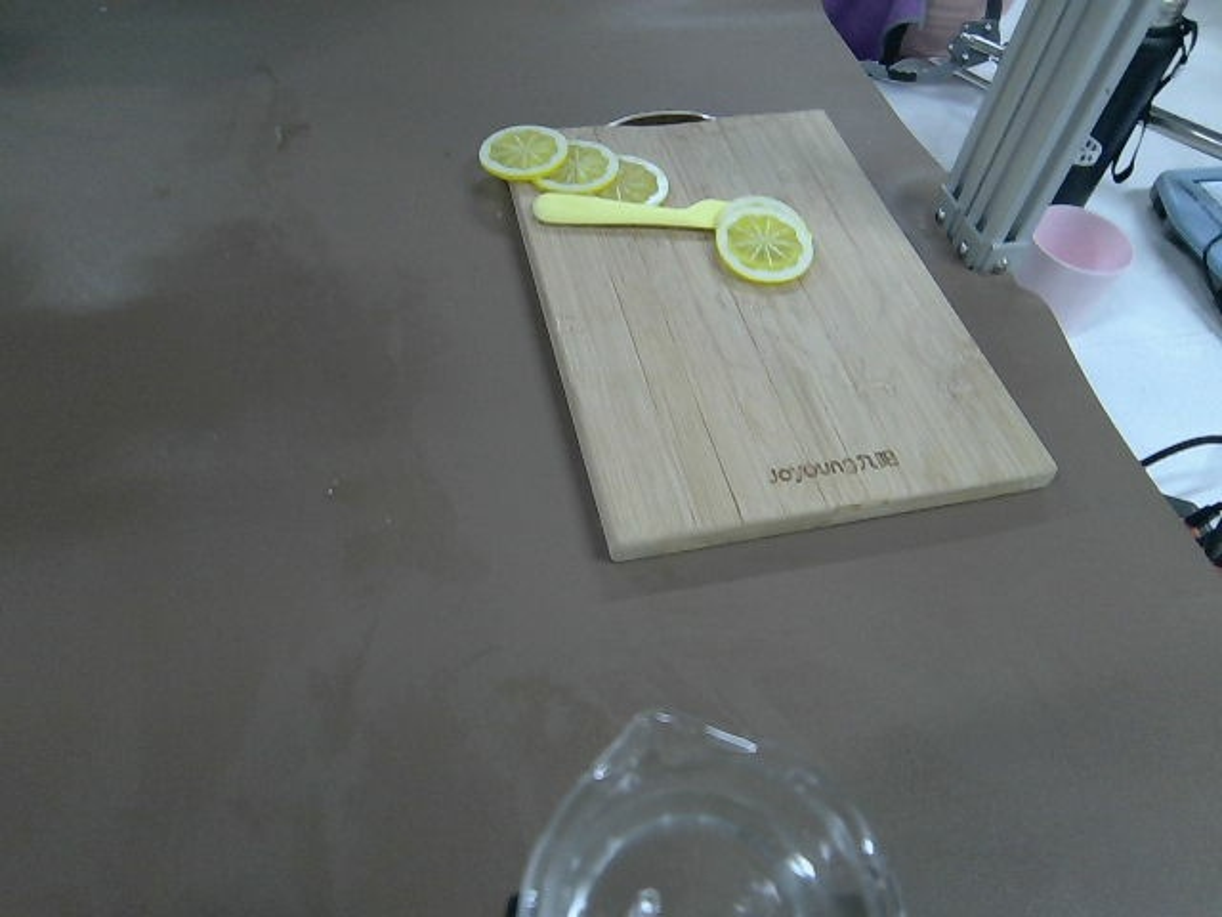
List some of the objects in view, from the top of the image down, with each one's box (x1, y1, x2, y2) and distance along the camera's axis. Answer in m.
1. wooden cutting board: [514, 111, 1056, 560]; 0.464 m
2. lemon slice: [479, 124, 569, 181]; 0.573 m
3. lemon slice: [535, 139, 619, 193]; 0.565 m
4. lemon slice: [598, 155, 670, 206]; 0.566 m
5. lemon slice: [716, 197, 815, 283]; 0.532 m
6. pink plastic cup: [1016, 204, 1134, 334]; 0.665 m

